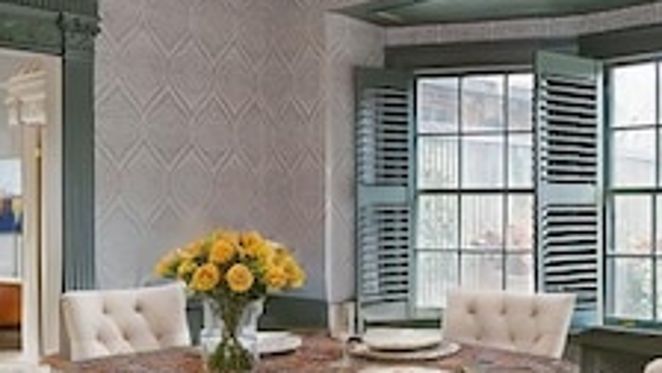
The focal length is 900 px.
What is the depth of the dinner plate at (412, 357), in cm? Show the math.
Edges: (348, 353), (461, 349)
True size ≈ 36.1 cm
Size in the image = sqrt((461 - 348)^2 + (353 - 349)^2) = 113 px
Depth = focal length * true size / size in the image = 900 * 36.1 / 113 = 287.5 cm
